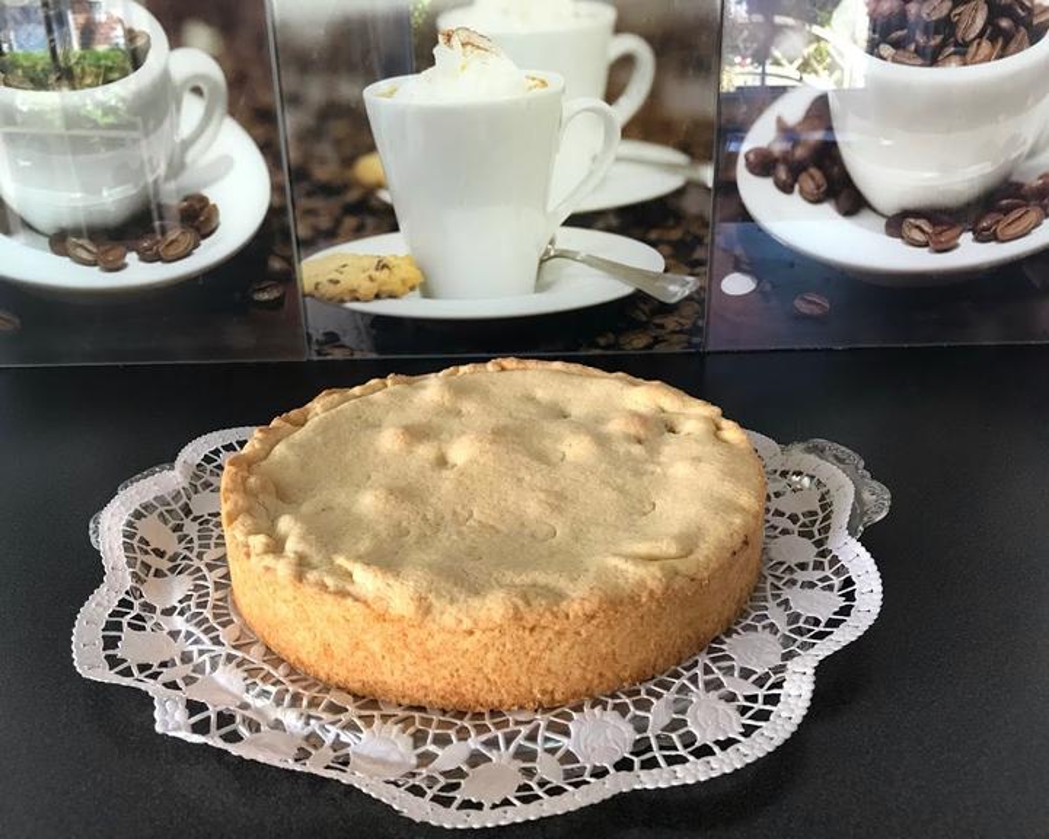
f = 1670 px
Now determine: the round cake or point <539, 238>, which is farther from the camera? point <539, 238>
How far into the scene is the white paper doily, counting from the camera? 729 millimeters
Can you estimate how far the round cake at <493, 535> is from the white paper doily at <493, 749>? 105 millimeters
